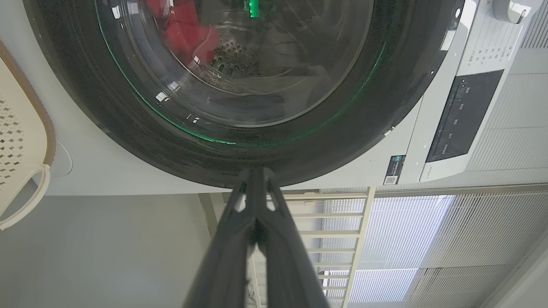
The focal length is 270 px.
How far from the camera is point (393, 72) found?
324mm

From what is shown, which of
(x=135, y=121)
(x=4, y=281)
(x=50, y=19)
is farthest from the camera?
(x=4, y=281)

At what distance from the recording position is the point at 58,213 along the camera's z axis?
58.7 cm

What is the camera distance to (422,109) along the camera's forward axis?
1.325ft

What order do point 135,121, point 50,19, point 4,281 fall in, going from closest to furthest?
point 50,19 → point 135,121 → point 4,281

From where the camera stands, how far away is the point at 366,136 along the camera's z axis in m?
0.38

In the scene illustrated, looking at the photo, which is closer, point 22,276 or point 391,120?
point 391,120

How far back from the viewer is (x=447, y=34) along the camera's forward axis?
0.29 metres

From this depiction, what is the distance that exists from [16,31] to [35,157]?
180 mm

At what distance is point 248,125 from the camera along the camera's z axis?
0.41m

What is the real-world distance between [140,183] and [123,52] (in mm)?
233

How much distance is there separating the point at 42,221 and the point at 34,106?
1.029ft

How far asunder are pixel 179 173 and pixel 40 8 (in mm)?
261

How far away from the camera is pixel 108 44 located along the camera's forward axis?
29.9 centimetres

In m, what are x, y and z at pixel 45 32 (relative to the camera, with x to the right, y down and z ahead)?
(-0.260, -0.137, 0.272)

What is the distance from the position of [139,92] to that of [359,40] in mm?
287

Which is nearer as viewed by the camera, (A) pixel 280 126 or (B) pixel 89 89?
(B) pixel 89 89

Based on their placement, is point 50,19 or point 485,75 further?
point 485,75

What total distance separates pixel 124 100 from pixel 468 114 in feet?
1.63

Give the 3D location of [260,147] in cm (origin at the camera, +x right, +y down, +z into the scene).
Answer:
(-2.1, -0.8, 39.8)

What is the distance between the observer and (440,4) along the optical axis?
0.884 feet

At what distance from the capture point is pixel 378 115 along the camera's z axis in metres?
0.36

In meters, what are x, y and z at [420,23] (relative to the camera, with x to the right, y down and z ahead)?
(0.155, -0.138, 0.285)
